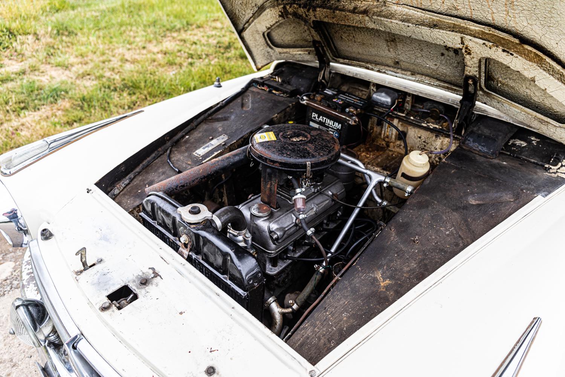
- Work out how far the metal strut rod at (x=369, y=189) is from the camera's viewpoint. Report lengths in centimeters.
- About 192.9 centimeters from the camera.
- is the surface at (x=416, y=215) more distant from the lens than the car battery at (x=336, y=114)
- no
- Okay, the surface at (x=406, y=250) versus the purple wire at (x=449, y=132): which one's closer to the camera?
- That would be the surface at (x=406, y=250).
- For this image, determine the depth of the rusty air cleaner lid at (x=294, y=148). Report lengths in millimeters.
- 1822 millimeters from the camera.
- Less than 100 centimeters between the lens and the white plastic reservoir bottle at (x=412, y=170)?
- no
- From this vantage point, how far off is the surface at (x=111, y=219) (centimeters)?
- Depth: 176.0 centimeters.
